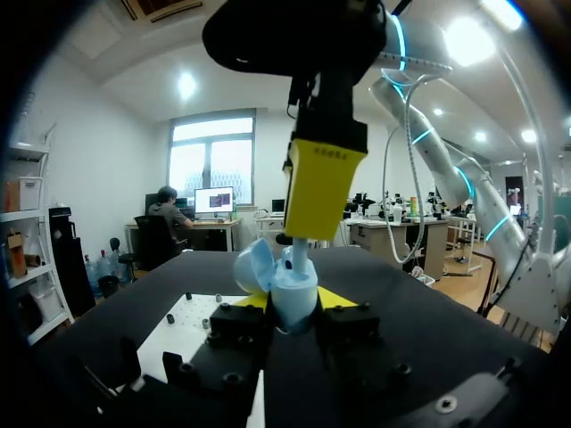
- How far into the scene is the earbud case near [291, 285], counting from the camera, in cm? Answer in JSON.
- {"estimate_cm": 9.1}
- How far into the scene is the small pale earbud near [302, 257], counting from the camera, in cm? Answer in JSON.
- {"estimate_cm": 9.6}
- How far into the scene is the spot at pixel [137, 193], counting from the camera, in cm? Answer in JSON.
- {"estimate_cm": 210.7}
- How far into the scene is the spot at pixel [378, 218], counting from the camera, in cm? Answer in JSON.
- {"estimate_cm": 186.8}
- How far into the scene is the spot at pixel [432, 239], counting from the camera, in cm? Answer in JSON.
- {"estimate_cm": 150.3}
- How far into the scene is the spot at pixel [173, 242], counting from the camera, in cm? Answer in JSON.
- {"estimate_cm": 148.8}
